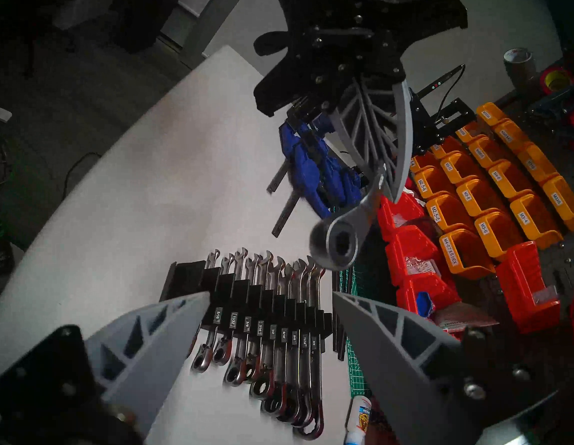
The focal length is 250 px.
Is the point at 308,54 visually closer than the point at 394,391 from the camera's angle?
No

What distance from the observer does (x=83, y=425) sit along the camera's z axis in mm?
34

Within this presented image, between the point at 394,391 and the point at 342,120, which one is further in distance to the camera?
the point at 342,120

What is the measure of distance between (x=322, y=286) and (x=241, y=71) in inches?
21.85

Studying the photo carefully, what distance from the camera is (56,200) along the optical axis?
0.858 m

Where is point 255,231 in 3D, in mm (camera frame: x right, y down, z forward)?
(-46, 13, 365)

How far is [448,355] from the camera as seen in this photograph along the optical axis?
6.4cm

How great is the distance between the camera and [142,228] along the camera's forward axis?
0.794 feet

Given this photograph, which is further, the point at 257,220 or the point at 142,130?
the point at 257,220

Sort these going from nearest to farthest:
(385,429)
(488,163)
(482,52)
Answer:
(385,429)
(488,163)
(482,52)

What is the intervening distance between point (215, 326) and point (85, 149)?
131.8cm

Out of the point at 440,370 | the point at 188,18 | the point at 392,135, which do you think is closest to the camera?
the point at 440,370

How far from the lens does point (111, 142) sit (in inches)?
45.90

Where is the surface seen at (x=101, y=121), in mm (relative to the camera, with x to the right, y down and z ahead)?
(-1017, -566, 1168)

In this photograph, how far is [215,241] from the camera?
0.994 feet

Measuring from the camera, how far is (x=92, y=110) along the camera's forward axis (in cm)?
115.4

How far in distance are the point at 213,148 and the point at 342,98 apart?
0.936 ft

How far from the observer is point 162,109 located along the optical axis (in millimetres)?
342

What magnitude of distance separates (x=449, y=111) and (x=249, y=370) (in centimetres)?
70.8

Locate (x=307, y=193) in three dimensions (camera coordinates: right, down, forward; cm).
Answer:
(4.2, -6.0, 49.0)

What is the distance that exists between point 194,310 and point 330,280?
37.9cm

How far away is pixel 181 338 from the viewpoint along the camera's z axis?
3.37 inches

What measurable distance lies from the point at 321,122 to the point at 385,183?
2.176 ft
